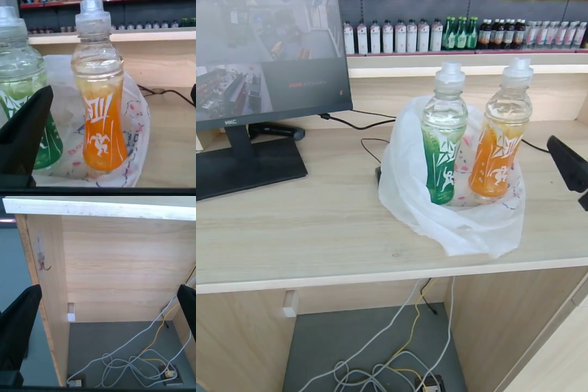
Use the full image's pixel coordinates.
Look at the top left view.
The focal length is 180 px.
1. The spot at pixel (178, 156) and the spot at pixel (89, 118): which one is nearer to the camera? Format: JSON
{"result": "spot at pixel (89, 118)"}
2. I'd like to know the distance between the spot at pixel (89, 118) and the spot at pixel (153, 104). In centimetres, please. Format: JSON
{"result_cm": 28.6}
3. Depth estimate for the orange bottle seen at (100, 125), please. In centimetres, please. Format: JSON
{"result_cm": 22.5}
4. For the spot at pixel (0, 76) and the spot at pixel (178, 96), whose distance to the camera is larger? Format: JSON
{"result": "spot at pixel (178, 96)"}
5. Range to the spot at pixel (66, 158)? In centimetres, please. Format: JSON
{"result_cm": 30.6}
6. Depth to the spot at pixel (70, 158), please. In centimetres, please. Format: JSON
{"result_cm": 30.6}
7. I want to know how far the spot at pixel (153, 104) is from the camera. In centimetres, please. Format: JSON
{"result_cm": 46.8}
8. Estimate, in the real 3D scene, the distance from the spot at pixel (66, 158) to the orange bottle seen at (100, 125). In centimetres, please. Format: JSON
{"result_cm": 11.9}
